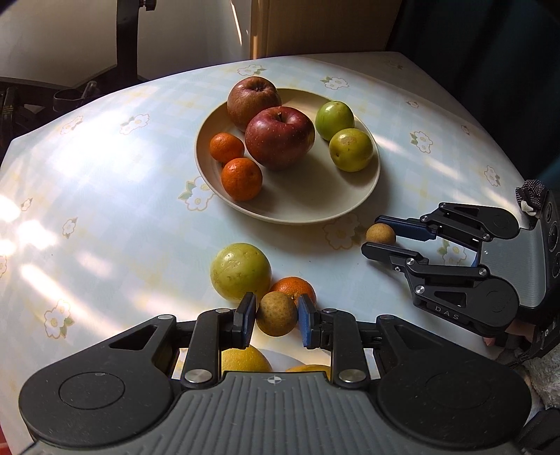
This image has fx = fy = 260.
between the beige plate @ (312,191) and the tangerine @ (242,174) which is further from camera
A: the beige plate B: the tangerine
A
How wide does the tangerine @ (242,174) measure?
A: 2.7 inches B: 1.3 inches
B
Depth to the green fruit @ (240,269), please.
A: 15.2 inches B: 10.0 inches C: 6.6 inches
C
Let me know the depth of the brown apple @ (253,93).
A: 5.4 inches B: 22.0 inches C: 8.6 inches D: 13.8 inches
C
